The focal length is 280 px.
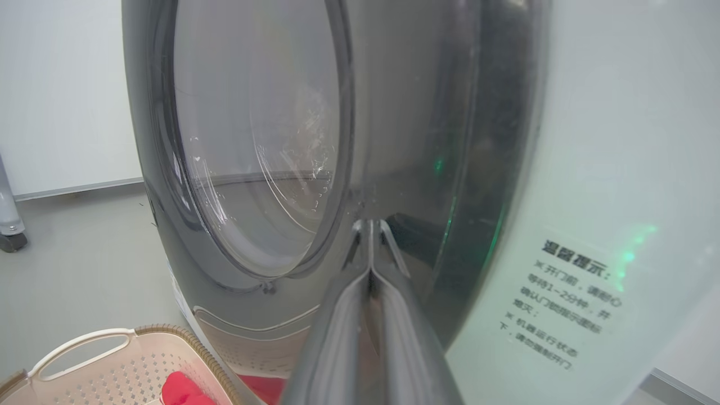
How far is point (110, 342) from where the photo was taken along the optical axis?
33.5 cm

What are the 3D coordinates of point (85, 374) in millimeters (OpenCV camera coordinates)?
(-337, 192, 319)

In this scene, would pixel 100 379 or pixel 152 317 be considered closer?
pixel 100 379

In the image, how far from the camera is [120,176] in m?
0.90

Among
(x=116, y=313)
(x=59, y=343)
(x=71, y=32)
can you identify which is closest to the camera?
(x=59, y=343)

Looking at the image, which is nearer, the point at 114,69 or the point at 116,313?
the point at 116,313

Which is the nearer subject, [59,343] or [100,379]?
[100,379]

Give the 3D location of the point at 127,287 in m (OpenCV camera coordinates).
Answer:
(-0.518, 0.151, 0.599)

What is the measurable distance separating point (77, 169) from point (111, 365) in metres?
0.79

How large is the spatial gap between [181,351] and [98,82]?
35.00 inches

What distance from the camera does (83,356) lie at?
32.0 centimetres

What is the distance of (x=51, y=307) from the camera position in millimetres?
516

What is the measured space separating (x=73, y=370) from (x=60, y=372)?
12 millimetres

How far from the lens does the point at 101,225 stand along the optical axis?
31.51 inches

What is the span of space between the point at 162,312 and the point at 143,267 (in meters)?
0.18

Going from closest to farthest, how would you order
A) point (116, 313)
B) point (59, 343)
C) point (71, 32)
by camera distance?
1. point (59, 343)
2. point (116, 313)
3. point (71, 32)

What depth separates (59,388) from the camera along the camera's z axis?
0.978ft

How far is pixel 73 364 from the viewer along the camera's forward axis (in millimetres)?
315

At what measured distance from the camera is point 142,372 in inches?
14.45

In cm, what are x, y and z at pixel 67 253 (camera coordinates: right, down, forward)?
(-73.7, 8.6, 66.4)

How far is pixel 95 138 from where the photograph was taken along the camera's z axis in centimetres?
81.2

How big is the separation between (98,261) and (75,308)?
6.72 inches

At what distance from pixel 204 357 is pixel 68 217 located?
865mm
